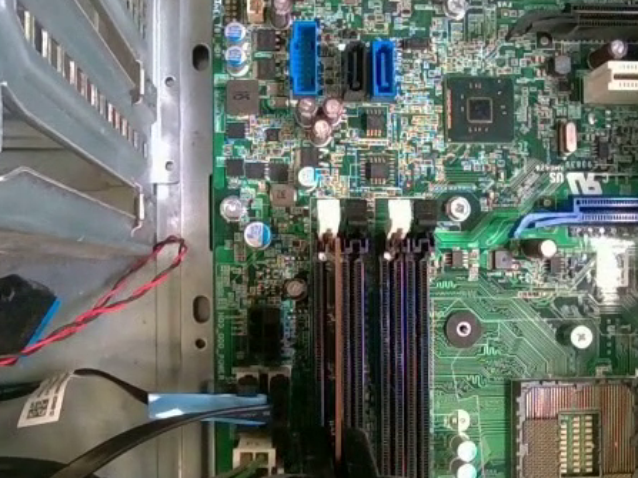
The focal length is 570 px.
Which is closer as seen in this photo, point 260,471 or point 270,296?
point 260,471

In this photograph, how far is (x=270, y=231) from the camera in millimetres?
175

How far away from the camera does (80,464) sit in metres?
0.14

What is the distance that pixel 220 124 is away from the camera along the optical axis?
182mm

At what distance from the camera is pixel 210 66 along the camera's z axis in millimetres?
192

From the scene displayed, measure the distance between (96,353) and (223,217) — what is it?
0.208ft

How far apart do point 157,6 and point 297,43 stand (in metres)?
0.05

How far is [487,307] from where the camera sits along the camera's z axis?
7.33 inches

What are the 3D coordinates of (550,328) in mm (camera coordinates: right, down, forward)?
(76, 30, 188)

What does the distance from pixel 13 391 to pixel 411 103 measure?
0.16m

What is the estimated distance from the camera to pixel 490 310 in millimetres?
186

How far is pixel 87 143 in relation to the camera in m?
0.11

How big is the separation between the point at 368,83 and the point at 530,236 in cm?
7.3

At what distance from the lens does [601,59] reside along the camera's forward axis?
188 mm

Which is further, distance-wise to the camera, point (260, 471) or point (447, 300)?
point (447, 300)

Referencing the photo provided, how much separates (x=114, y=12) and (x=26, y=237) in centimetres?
6.6

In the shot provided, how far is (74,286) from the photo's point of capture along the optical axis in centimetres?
18.2

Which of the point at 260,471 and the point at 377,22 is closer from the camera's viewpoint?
the point at 260,471

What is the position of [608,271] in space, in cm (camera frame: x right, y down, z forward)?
(9.7, 1.1, 19.1)

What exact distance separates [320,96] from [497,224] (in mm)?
71

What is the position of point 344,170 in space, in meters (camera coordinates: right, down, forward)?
(0.008, -0.022, 0.184)
